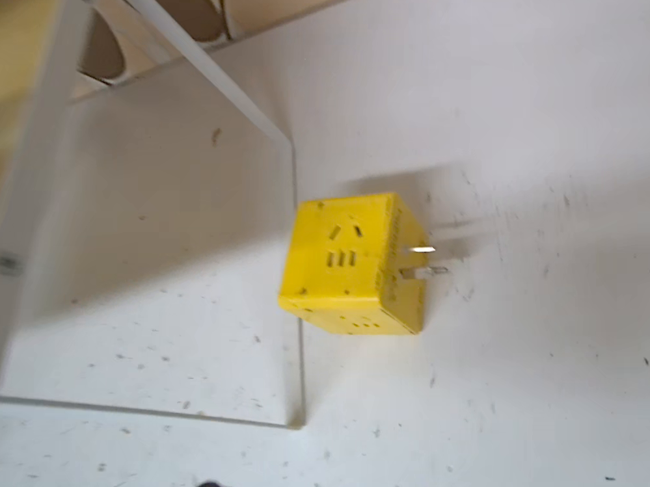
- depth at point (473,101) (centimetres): 30
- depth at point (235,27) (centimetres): 49
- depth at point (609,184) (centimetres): 22
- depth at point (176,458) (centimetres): 30
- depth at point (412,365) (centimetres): 24
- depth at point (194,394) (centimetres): 32
